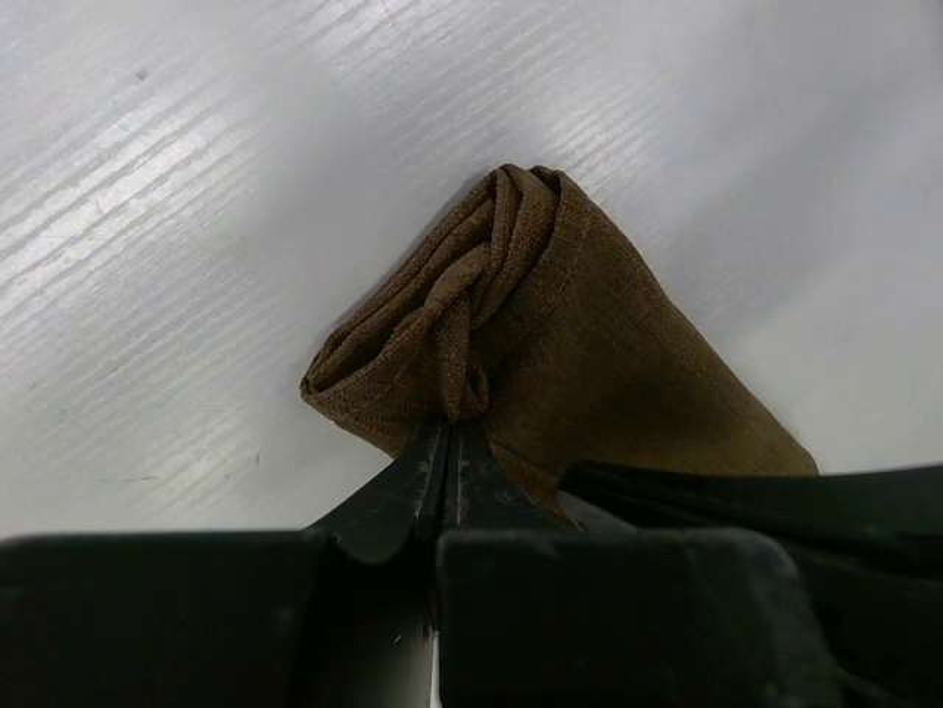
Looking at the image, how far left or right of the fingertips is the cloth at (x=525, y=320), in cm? Right: 1.8 cm.
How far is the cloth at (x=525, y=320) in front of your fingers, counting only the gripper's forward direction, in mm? 19 mm.
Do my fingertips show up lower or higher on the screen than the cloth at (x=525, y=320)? Lower.
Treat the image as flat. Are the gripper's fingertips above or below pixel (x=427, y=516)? Above.
